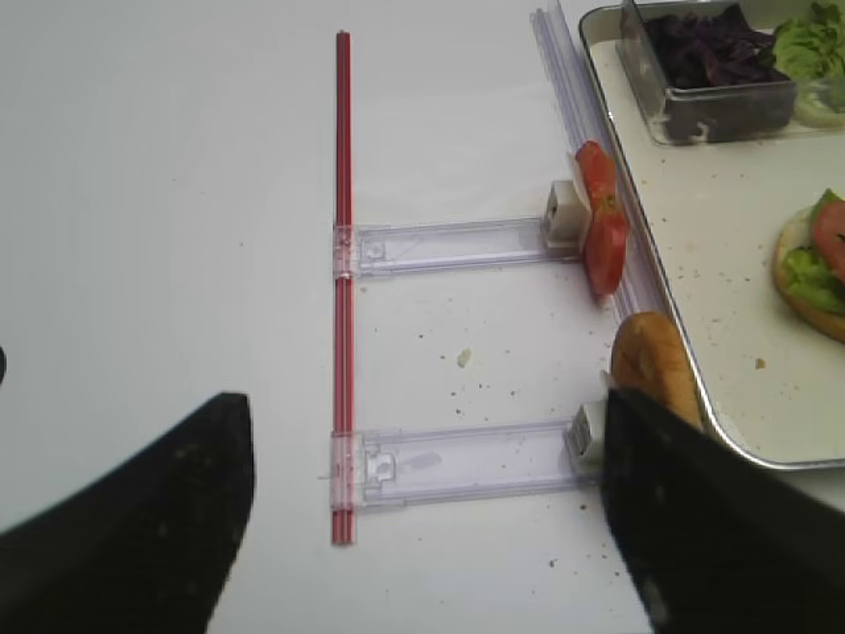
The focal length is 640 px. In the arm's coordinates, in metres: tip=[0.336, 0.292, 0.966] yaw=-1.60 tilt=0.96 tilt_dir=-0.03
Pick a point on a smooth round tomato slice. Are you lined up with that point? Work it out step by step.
Smooth round tomato slice: at (605, 243)
Going straight down, the gripper lands at: (422, 605)
Error right in the picture ≈ 0.100 m
Error up in the picture ≈ 0.170 m
Picture right, in the arm's axes = (cos(yaw), sin(yaw)) = (cos(-1.60), sin(-1.60)) = (-0.029, -1.000)
Picture up, in the arm's axes = (-sin(yaw), cos(yaw)) = (1.000, -0.029)
Move = error right × picture right + error up × picture up = 0.100 × (-0.029, -1.000) + 0.170 × (1.000, -0.029) = (0.167, -0.105) m
Goal = tip + move = (0.336, 0.292) + (0.167, -0.105) = (0.503, 0.187) m
Length of the move = √(0.167² + (-0.105)²) = 0.197 m
Lined up (within 0.02 m)? 0.197 ≥ 0.02, so no
